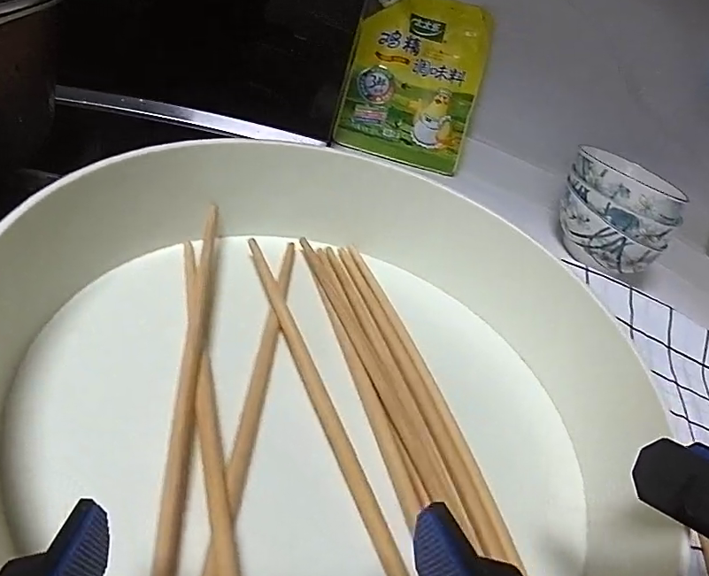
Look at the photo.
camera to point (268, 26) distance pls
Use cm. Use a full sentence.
In this image, the depth of point (268, 26) is roughly 43.6 centimeters.
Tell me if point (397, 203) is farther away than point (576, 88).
no
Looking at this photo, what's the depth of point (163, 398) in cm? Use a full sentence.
Point (163, 398) appears at a camera distance of 20.5 centimeters.
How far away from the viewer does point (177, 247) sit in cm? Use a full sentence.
The range from the camera to point (177, 247) is 28.0 centimeters.
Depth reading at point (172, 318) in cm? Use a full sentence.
The range from the camera to point (172, 318) is 24.1 centimeters.
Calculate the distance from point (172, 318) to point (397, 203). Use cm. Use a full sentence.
Between point (172, 318) and point (397, 203), the distance is 14.3 centimeters.
